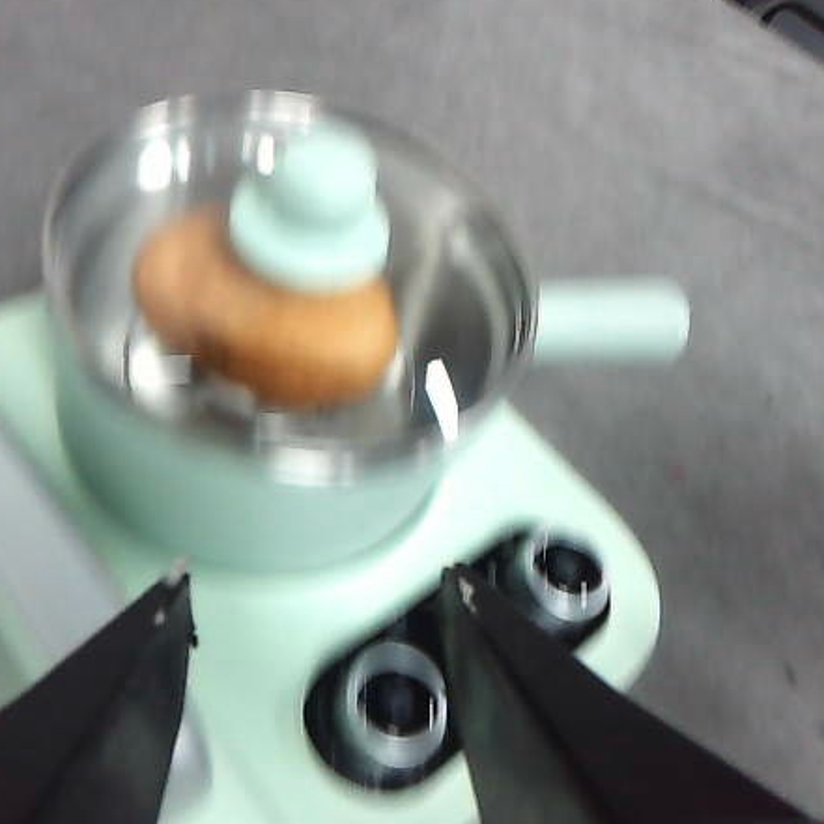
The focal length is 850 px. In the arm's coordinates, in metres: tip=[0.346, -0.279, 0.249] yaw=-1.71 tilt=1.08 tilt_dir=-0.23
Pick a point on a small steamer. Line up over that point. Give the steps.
Small steamer: at (269, 484)
Where the gripper would land: (240, 803)
Offset right in the picture ≈ -0.001 m
Offset up in the picture ≈ 0.069 m
Picture right, in the arm's axes = (cos(yaw), sin(yaw)) = (cos(-1.71), sin(-1.71)) = (-0.139, -0.990)
Picture up, in the arm's axes = (-sin(yaw), cos(yaw)) = (0.990, -0.139)
Move = offset right × picture right + offset up × picture up = -0.001 × (-0.139, -0.990) + 0.069 × (0.990, -0.139) = (0.068, -0.009) m
Target = tip + move = (0.346, -0.279) + (0.068, -0.009) = (0.414, -0.288) m
Distance to move = √(0.068² + (-0.009)²) = 0.069 m
Lined up already (within 0.02 m)? 0.069 ≥ 0.02, so no
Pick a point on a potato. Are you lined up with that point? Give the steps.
Potato: at (269, 326)
Where the gripper would land: (240, 803)
Offset right in the picture ≈ -0.003 m
Offset up in the picture ≈ 0.126 m
Picture right, in the arm's axes = (cos(yaw), sin(yaw)) = (cos(-1.71), sin(-1.71)) = (-0.139, -0.990)
Picture up, in the arm's axes = (-sin(yaw), cos(yaw)) = (0.990, -0.139)
Move = offset right × picture right + offset up × picture up = -0.003 × (-0.139, -0.990) + 0.126 × (0.990, -0.139) = (0.125, -0.015) m
Target = tip + move = (0.346, -0.279) + (0.125, -0.015) = (0.471, -0.294) m
Distance to move = √(0.125² + (-0.015)²) = 0.126 m
Lined up (within 0.02 m)? 0.126 ≥ 0.02, so no
